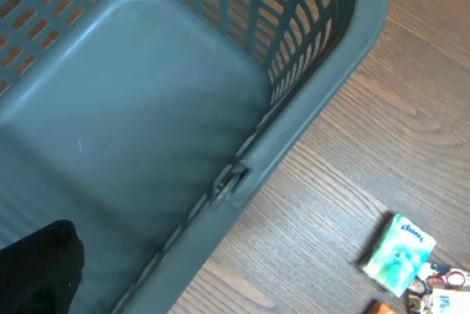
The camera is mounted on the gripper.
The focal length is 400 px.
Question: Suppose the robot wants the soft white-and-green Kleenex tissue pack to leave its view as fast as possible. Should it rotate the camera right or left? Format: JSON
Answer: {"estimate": "left"}

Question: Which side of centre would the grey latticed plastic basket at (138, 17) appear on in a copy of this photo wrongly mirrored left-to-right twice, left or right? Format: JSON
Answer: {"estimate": "left"}

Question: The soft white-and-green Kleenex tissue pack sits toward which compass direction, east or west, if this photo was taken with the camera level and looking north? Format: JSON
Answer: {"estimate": "east"}

